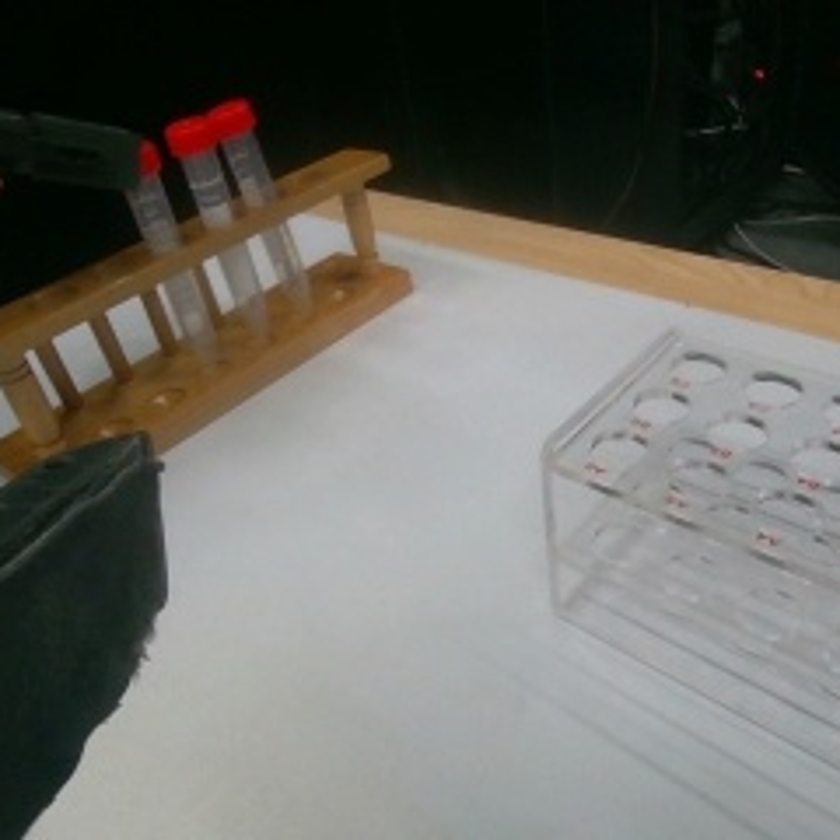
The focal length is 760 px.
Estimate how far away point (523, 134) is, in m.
1.59
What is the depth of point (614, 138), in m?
1.51
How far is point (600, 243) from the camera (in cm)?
53.7
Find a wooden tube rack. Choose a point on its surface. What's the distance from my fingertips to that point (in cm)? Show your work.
Where the fingertips would meet: at (513, 463), depth ≈ 11.2 cm
Wooden tube rack: at (169, 393), depth ≈ 38.7 cm
Forward = object depth − fingertip depth = 38.7 − 11.2 = 27.5 cm
Right of the fingertips ≈ -15.3 cm
Down from the fingertips ≈ -1.9 cm
Straight-line distance = √(forward² + right² + down²) = √(27.5² + (-15.3)² + (-1.9)²) = 31.5 cm
